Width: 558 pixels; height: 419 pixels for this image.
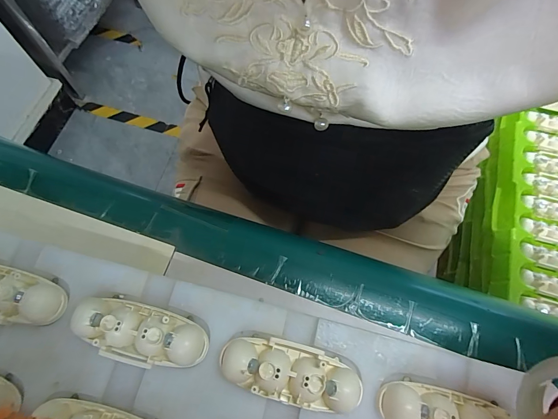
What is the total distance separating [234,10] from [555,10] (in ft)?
0.518

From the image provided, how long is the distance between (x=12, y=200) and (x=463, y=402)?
0.860 feet

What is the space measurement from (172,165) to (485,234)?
0.972 m

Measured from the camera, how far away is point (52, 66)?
1.080 meters

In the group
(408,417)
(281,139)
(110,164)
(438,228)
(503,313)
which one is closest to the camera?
(408,417)

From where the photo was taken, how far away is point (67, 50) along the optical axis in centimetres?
108.9

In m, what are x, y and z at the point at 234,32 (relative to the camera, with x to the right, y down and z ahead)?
(-0.026, -0.103, 0.198)

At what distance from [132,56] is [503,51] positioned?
1419 millimetres

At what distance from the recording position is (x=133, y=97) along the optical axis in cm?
123.8

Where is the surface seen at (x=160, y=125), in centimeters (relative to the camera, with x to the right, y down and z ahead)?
(-42.2, -29.9, 120.0)

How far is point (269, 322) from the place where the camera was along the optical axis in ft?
0.545

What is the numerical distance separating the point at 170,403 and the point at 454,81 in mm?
216

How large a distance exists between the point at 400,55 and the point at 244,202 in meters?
0.224

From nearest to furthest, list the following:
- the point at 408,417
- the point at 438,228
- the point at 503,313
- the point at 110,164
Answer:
1. the point at 408,417
2. the point at 503,313
3. the point at 438,228
4. the point at 110,164

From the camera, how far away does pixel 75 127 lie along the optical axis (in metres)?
1.191

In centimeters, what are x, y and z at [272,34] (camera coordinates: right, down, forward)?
(-0.4, -10.4, 20.1)

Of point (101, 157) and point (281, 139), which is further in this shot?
point (101, 157)

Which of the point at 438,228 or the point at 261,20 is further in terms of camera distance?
the point at 438,228

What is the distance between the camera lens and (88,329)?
15.0 cm

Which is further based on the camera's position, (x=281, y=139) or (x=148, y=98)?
(x=148, y=98)

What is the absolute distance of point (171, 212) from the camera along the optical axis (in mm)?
206

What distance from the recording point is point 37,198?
20.3 cm

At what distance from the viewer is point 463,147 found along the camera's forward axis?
283 millimetres
